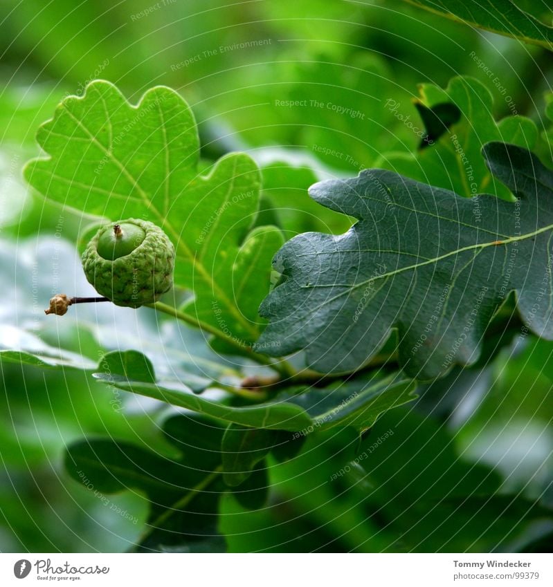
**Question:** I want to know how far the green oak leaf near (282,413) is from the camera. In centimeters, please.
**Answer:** 17.1 centimeters.

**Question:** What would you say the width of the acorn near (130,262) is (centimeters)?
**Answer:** 1.6 centimeters.

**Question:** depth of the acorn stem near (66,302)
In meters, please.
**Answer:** 0.171 meters.

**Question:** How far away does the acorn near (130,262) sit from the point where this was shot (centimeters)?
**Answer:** 16.7 centimeters.

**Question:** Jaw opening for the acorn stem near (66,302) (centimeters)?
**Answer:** 0.3 centimeters.

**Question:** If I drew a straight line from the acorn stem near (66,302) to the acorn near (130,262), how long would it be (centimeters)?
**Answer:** 1.4 centimeters.

